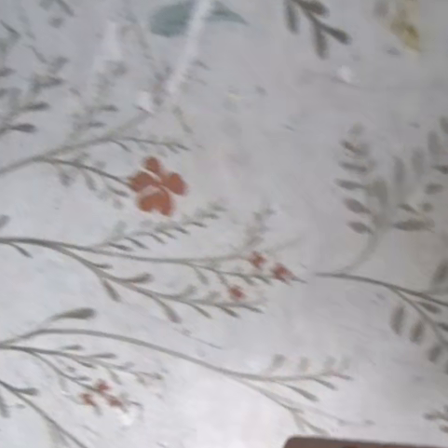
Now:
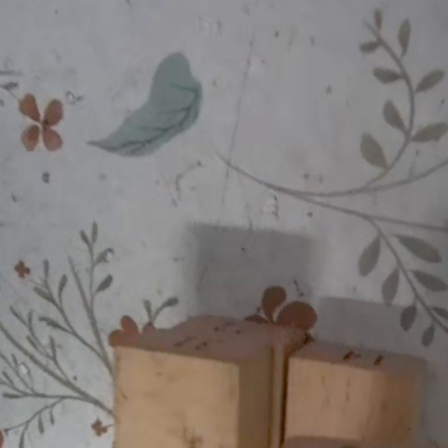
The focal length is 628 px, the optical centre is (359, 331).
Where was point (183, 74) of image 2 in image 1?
out of view
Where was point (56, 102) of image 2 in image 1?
out of view
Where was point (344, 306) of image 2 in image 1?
out of view
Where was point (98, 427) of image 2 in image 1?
out of view
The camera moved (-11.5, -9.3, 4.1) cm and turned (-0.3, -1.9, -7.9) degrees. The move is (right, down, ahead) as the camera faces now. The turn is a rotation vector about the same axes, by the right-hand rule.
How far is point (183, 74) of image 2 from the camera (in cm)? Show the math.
Same point in image 1: out of view, so can't triangulate
Depth by eye ≈ 12.8 cm
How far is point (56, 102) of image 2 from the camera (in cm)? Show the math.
Same point in image 1: out of view, so can't triangulate
Depth by eye ≈ 13.7 cm
